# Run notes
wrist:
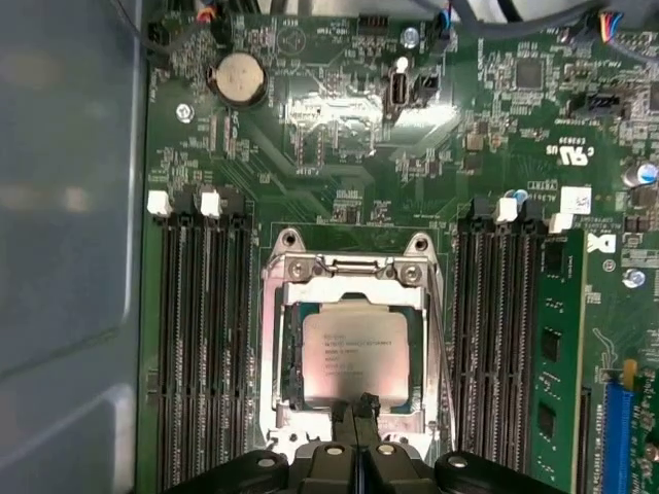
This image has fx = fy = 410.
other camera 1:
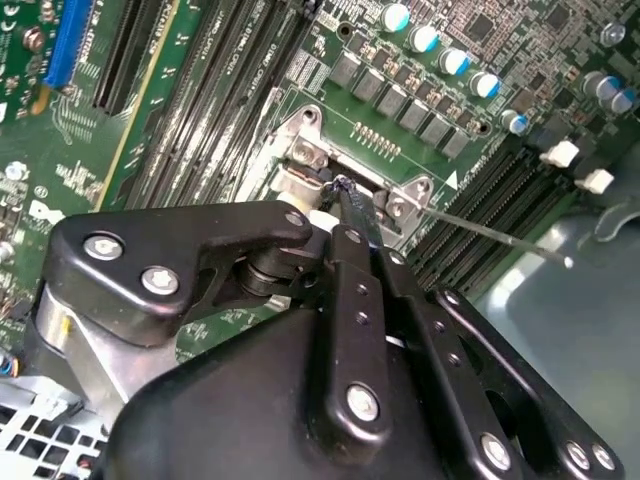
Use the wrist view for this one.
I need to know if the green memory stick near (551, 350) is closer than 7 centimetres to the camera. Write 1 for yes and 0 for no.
0
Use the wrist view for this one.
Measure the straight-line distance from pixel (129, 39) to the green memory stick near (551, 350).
20.7 centimetres
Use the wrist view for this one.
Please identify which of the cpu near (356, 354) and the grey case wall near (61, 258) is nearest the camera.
the grey case wall
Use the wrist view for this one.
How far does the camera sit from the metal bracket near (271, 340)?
17.3 centimetres
